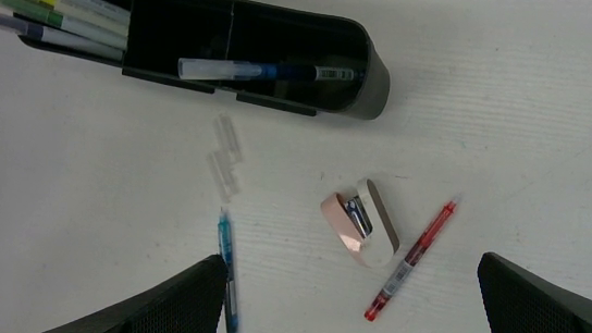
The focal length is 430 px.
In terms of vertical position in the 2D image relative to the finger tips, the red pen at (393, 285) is further down.
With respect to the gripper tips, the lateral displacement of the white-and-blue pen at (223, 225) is 0.113 m to the left.
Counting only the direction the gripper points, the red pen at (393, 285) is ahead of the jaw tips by 0.082 m.
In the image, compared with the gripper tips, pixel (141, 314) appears lower.
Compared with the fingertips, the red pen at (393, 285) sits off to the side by 0.030 m to the right.
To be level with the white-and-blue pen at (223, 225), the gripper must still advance 0.137 m.
